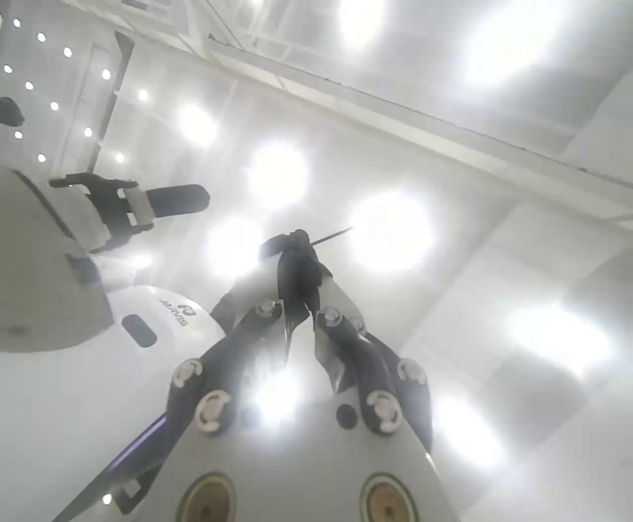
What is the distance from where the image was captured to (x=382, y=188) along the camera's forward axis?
2.31 metres

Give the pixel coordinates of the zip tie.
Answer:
(332, 236)

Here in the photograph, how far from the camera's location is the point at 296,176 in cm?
258.2

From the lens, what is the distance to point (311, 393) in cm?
247.6

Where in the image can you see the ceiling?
(494,208)

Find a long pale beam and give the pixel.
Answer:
(395,106)

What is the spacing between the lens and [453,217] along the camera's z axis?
83.82 inches
